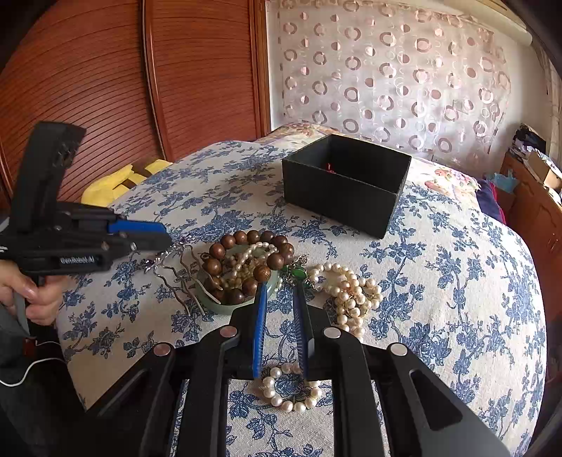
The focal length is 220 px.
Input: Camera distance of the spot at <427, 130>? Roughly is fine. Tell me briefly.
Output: 5 feet.
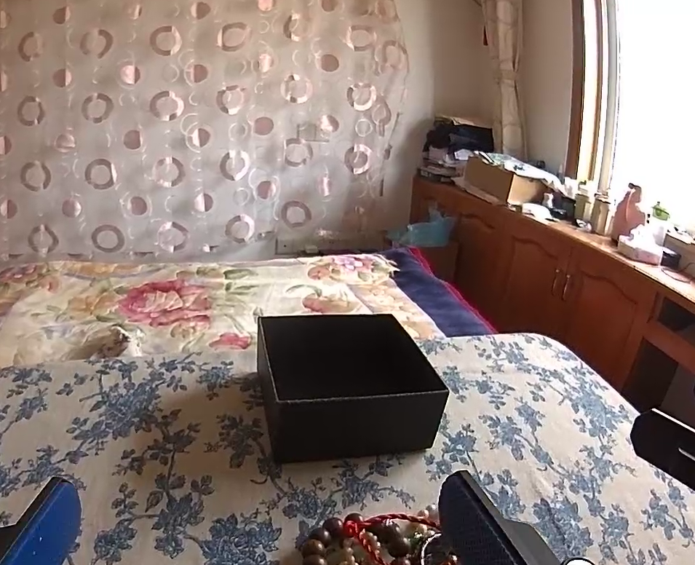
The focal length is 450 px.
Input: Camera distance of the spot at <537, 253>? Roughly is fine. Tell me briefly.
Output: 5 feet.
